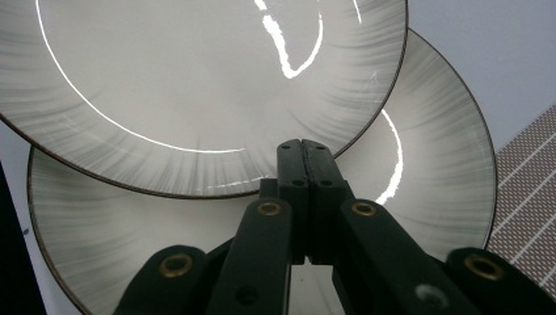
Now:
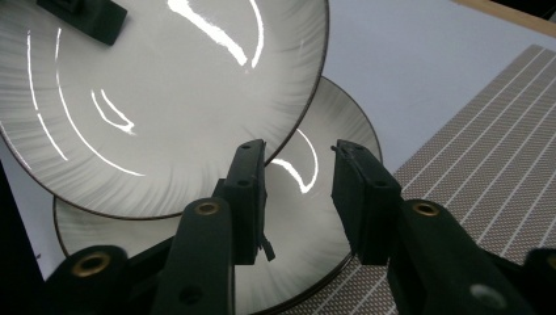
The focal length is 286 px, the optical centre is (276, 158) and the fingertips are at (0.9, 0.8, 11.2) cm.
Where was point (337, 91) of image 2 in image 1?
[427, 50]
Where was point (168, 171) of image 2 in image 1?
[193, 142]
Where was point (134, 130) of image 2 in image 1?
[144, 86]
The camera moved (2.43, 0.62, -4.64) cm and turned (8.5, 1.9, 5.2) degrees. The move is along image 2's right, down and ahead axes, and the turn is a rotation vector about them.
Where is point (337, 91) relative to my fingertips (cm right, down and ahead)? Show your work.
In image 1: (427, 50)
Lens distortion: small
Corrected for the turn = (427, 50) rotated by (-8.5, -1.9, -5.2) degrees = (401, 86)
Disparity in x = 401 - 337 = 64 px
Pixels from centre = 401 - 276 = 125 px
Depth = (focal length * move right - pixels from centre * move ahead) / disparity = (286 * 2.43 - 125 * (-4.64)) / 64 = (694.98 - (-580)) / 64 = 1274.98 / 64 = 19.9 cm
Right of the camera = (x - centre x) * depth / focal length = (337 - 276) * 19.9 / 286 = 4.2 cm
Down from the camera = (y - centre y) * depth / focal length = (91 - 158) * 19.9 / 286 = -4.7 cm
From the fingertips = (right, down, depth) - fingertips = (4.2, -4.7, 19.9) - (0.9, 0.8, 11.2) = (3.3, -5.5, 8.7) cm
Would closing now pinch that exact spot? no
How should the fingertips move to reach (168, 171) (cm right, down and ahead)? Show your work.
In image 1: (193, 142)
Lens distortion: small
Corrected for the turn = (193, 142) rotated by (-8.5, -1.9, -5.2) degrees = (183, 193)
Disparity in y = 193 - 171 = 22 px
Pixels from centre = 193 - 158 = 35 px
Depth = (focal length * move down - pixels from centre * move ahead) / disparity = (286 * 0.62 - 35 * (-4.64)) / 22 = (177.32 - (-162.4)) / 22 = 339.72 / 22 = 15.4 cm
Right of the camera = (x - centre x) * depth / focal length = (168 - 276) * 15.4 / 286 = -5.8 cm
Down from the camera = (y - centre y) * depth / focal length = (171 - 158) * 15.4 / 286 = 0.7 cm
From the fingertips = (right, down, depth) - fingertips = (-5.8, 0.7, 15.4) - (0.9, 0.8, 11.2) = (-6.7, -0.1, 4.2) cm
Would closing now pinch that exact spot? no
